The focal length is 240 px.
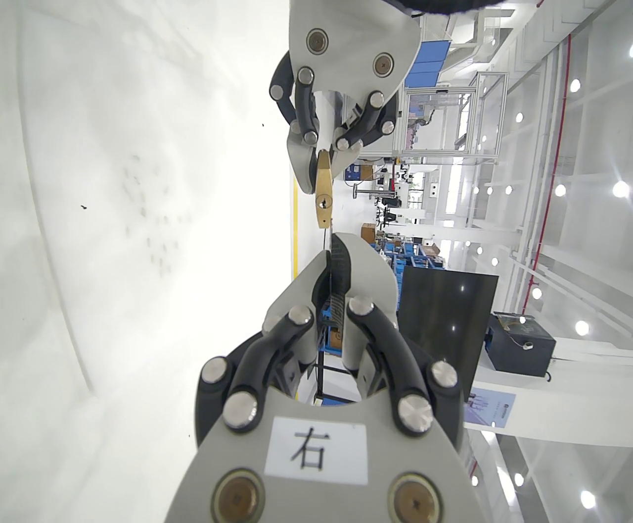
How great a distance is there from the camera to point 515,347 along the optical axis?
2.321m

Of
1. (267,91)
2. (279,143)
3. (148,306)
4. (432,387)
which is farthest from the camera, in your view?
(279,143)

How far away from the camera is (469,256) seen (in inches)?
248.39

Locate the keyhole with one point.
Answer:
(324, 201)

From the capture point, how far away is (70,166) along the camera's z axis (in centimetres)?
16.0

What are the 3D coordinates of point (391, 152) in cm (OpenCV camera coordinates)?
(86.0, -120.3, 285.3)

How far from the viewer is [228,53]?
0.293 metres

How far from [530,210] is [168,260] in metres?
6.151

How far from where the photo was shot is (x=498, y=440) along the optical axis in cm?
468.1

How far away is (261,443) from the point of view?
0.051 m

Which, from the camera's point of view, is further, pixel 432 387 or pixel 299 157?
pixel 299 157

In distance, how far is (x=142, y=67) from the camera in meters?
0.198

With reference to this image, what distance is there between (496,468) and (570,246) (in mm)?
4437

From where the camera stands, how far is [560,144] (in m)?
4.185

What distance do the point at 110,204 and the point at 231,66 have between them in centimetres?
24.3

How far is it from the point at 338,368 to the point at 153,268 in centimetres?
330.8

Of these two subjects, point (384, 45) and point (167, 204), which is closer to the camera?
point (384, 45)

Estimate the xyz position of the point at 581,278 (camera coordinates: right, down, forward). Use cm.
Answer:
(423.3, 43.3, 360.1)
